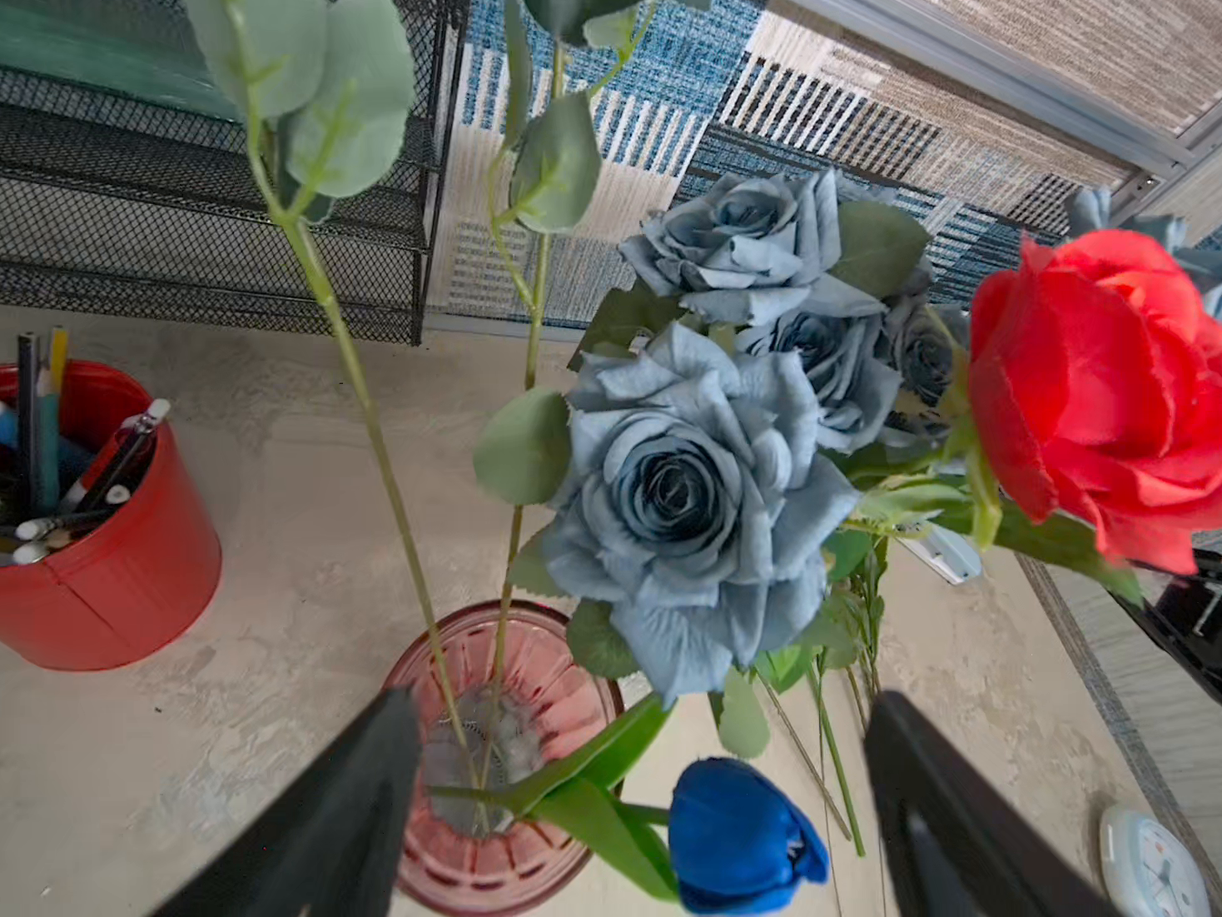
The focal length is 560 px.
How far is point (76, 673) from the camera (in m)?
0.33
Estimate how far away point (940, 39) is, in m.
0.47
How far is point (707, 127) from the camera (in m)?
0.51
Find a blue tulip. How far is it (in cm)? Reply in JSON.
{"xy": [744, 842], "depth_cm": 14.6}
